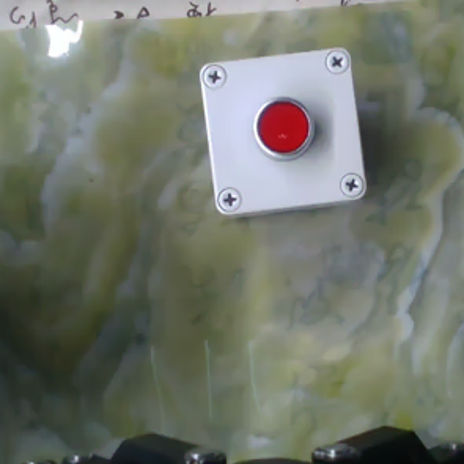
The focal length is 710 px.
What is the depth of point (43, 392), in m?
0.422
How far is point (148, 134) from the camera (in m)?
0.423
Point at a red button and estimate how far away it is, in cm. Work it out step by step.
Pixel: (282, 121)
Edge pixels: (257, 127), (310, 127)
Span in the image = 310 − 257 = 53 px
Real span ≈ 2.5 cm
Depth = focal length × real span / span in the image = 710 × 2.5 / 53 = 33.5 cm
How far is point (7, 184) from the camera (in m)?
0.422
